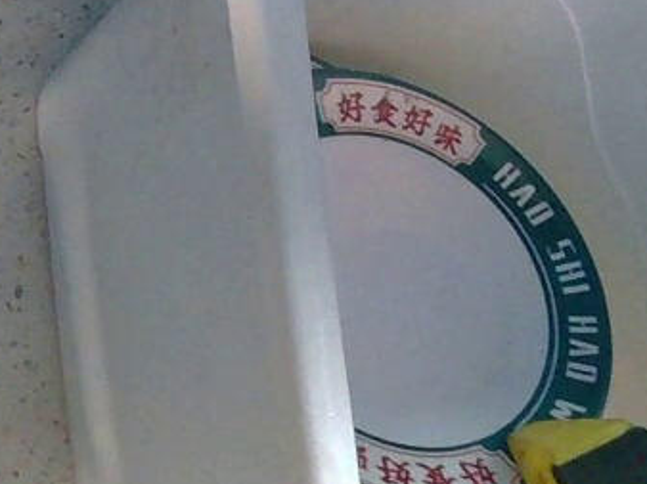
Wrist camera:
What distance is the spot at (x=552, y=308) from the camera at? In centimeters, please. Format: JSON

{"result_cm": 31.2}

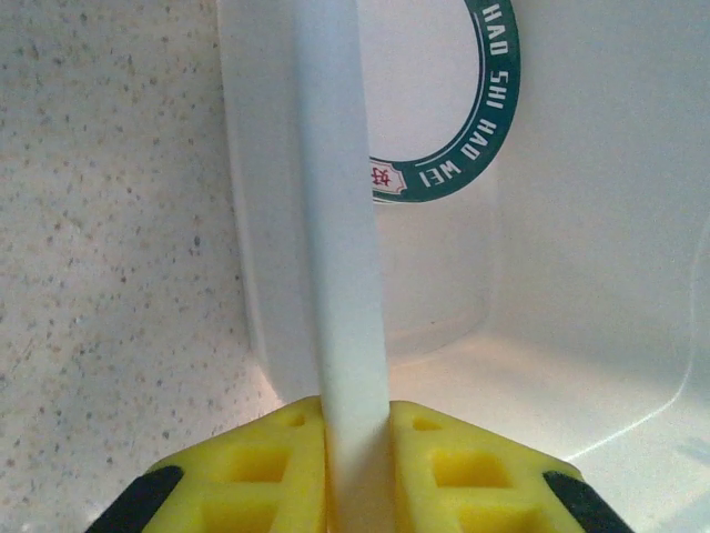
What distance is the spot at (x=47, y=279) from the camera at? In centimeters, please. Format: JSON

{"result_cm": 20.5}

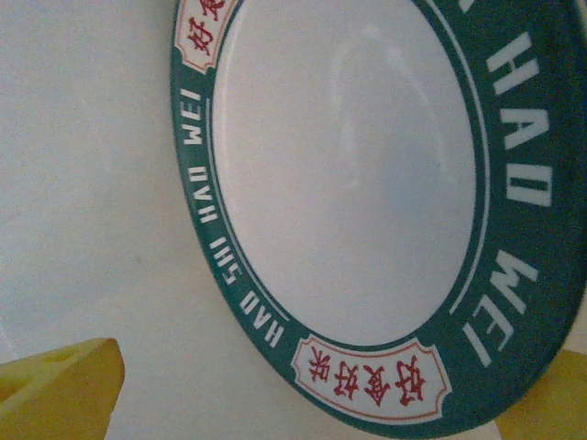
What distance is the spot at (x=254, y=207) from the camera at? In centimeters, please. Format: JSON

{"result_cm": 16.9}

